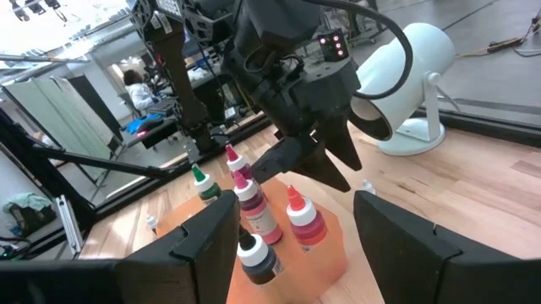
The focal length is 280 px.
In a frame centered on the dark food coloring bottle at [262, 264] with image x pointing right, is the x coordinate of the big white cylinder at [380, 70] negative or positive? Positive
Zoomed in at the top of this image and scrolling down, which of the big white cylinder at [380, 70] or the dark food coloring bottle at [262, 264] comes into view first? The big white cylinder
Quick one, camera's view: which side of the big white cylinder at [380, 70] is farther from the gripper, right or left? Right
Would a camera move just long enough to touch the dark food coloring bottle at [262, 264] be too short to touch the big white cylinder at [380, 70]? Yes
